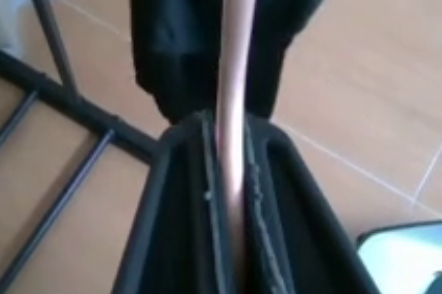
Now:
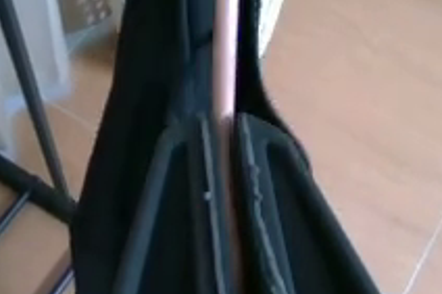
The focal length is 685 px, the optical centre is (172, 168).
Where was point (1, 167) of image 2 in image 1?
[7, 66]
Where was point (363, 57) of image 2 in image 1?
out of view
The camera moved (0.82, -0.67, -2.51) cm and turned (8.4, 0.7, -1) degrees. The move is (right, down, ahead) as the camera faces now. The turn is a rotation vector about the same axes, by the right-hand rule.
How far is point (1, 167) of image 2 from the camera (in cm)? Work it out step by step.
Match in image 1: (7, 66)
Lens distortion: small
Without the rotation = (7, 66) rotated by (-8.4, -0.7, 1) degrees = (1, 164)
Shift in y = 164 − 167 = -3 px, too small to triangulate
Depth ≈ 136.1 cm
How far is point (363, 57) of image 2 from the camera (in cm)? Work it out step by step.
Match in image 1: out of view, so can't triangulate
Depth ≈ 153.6 cm
